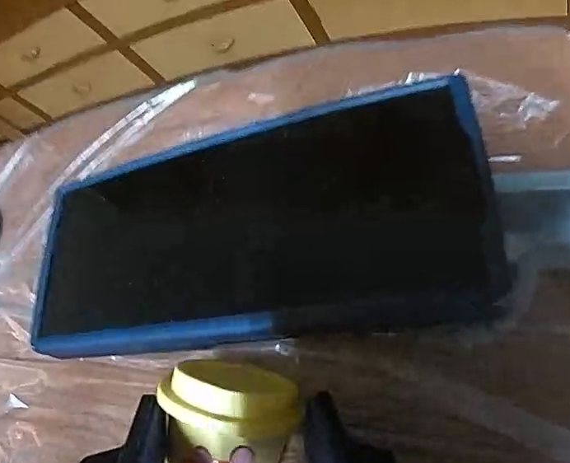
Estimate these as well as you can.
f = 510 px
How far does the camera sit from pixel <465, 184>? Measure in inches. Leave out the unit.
4.7
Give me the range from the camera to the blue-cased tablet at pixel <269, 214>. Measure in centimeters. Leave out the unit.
14.1
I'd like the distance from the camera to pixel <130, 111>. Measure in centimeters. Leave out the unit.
20.4
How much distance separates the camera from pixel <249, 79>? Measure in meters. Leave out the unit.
0.183
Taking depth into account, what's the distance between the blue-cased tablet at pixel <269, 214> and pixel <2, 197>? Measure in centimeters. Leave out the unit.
16.4
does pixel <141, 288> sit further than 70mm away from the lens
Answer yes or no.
yes
